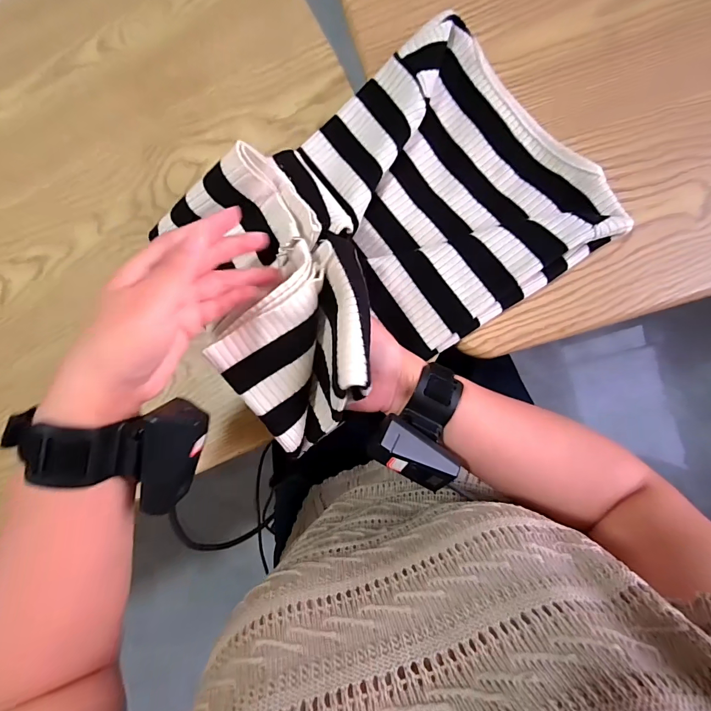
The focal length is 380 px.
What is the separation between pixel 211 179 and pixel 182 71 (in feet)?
0.663

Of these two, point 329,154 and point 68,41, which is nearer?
point 329,154

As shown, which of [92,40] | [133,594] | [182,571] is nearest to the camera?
[92,40]

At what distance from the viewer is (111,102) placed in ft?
1.405

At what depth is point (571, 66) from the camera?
0.357 metres

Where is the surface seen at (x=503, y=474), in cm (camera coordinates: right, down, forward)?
(11.7, 9.5, 30.1)

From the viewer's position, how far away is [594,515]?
0.287m

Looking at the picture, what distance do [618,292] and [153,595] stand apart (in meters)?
1.295

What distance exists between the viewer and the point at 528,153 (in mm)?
347

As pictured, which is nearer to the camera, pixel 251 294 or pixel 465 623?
pixel 465 623

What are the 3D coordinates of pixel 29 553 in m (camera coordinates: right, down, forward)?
(-0.183, 0.111, 0.217)

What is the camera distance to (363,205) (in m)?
0.349

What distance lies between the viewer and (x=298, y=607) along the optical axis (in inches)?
8.74

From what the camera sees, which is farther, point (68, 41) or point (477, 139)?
point (68, 41)

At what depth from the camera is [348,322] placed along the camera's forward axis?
0.256 meters

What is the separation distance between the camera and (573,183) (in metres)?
0.331

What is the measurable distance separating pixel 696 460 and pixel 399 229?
129.7cm

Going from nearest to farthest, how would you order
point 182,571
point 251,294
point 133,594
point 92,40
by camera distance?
point 251,294, point 92,40, point 133,594, point 182,571

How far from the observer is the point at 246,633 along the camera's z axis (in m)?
0.220

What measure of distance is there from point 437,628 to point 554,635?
5.5cm

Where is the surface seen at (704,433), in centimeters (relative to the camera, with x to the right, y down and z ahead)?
(99.1, 22.4, 107.4)

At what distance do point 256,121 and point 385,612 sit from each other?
17.45 inches

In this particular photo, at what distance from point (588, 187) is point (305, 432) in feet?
1.036
